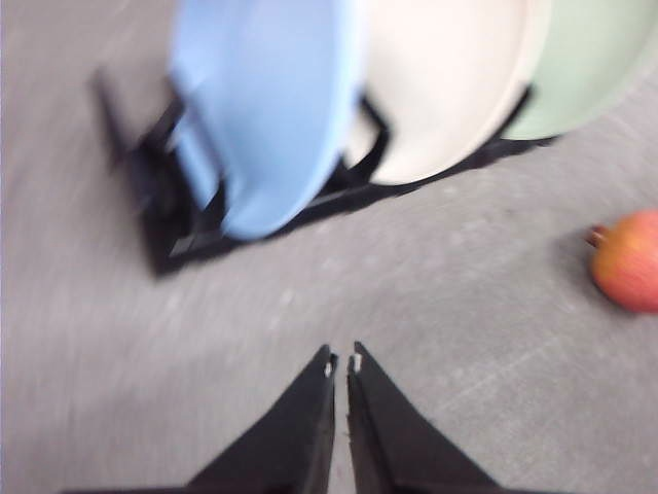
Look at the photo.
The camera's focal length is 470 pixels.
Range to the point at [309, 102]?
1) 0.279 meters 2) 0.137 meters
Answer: 1
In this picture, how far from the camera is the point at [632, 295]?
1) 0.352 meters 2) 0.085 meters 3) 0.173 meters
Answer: 1
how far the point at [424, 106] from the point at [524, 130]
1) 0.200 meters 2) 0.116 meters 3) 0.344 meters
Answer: 2
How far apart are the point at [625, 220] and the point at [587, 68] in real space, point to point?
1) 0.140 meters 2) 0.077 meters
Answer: 1
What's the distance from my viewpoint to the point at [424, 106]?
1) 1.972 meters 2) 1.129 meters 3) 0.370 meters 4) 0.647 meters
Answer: 3
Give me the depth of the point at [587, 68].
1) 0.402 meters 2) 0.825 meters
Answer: 1
